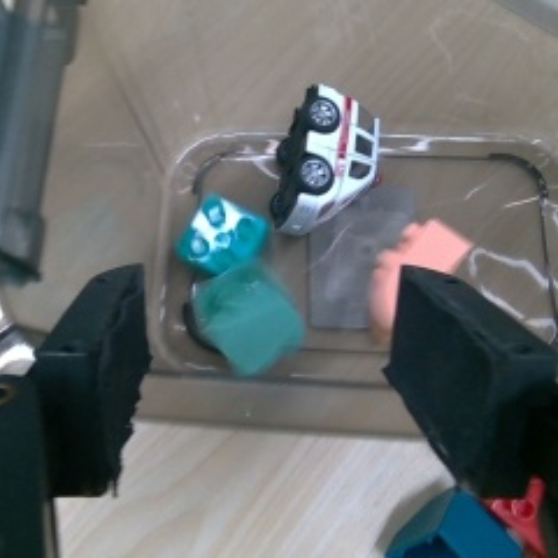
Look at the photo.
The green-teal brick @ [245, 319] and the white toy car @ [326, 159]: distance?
Around 7.5 cm.
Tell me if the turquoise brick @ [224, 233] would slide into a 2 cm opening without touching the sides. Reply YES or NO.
NO.
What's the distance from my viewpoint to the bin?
Looks like 16.4 cm.
